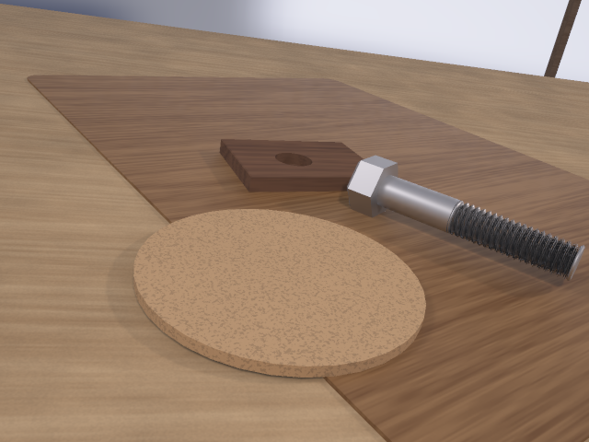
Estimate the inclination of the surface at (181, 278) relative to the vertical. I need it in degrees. 90°
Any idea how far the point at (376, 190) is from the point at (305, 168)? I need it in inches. 2 inches
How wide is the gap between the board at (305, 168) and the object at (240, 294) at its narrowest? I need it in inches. 1 inch
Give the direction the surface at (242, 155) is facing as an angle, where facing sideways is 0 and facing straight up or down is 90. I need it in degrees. 89°
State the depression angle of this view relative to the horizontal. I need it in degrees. 25°
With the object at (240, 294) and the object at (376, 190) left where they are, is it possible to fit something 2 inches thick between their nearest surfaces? no
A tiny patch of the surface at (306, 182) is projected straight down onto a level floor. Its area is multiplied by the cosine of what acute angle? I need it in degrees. 90°
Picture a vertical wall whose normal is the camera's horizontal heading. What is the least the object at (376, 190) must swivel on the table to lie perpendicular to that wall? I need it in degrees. 58°
